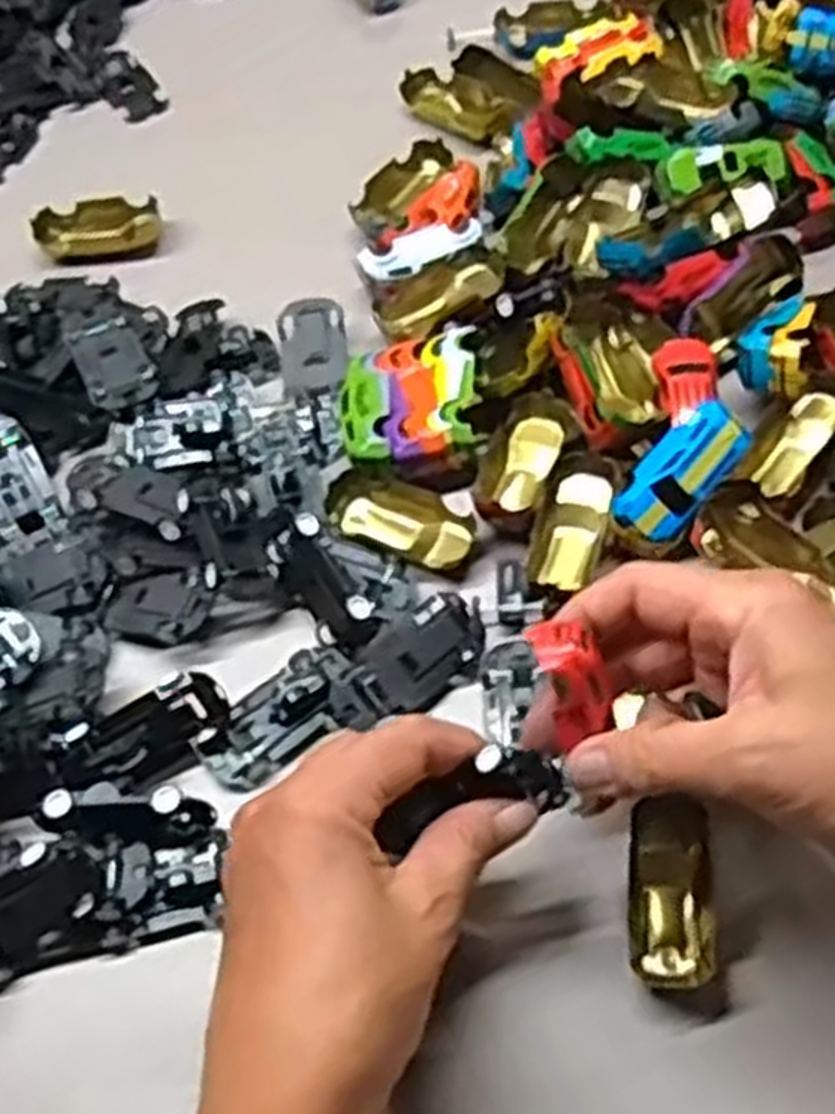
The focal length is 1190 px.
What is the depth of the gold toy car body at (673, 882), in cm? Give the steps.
Endpoints: (664, 795), (675, 992)
Real span ~ 6.9 cm
Apparent span = sqrt((675 - 664)**2 + (992 - 795)**2) = 197 px
Distance from the camera = focal length * real span / apparent span = 1190 * 6.9 / 197 = 41.7 cm
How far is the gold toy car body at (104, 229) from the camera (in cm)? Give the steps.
Endpoints: (32, 237), (162, 222)
Real span ~ 6.8 cm
Apparent span = sqrt((162 - 32)**2 + (237 - 222)**2) = 131 px
Distance from the camera = focal length * real span / apparent span = 1190 * 6.8 / 131 = 61.8 cm
